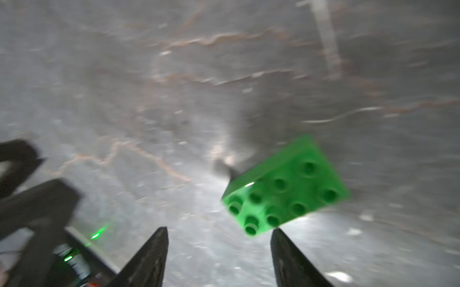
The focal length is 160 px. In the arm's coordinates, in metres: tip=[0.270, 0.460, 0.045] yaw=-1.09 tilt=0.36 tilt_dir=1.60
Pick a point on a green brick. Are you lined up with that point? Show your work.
Green brick: at (286, 188)
Going straight down, the gripper lands at: (236, 201)
Error right in the image ≈ 0.031 m
Error up in the image ≈ 0.030 m
Image right, in the arm's axes = (cos(yaw), sin(yaw)) = (cos(-1.09), sin(-1.09)) = (0.462, -0.887)
Image up, in the arm's axes = (-sin(yaw), cos(yaw)) = (0.887, 0.462)
Move = error right · image right + error up · image up = 0.031 · (0.462, -0.887) + 0.030 · (0.887, 0.462) = (0.041, -0.014) m
Target = tip + move = (0.270, 0.460) + (0.041, -0.014) = (0.311, 0.446) m
Length of the move = √(0.041² + (-0.014)²) = 0.043 m
Lined up (within 0.02 m)? 0.043 ≥ 0.02, so no
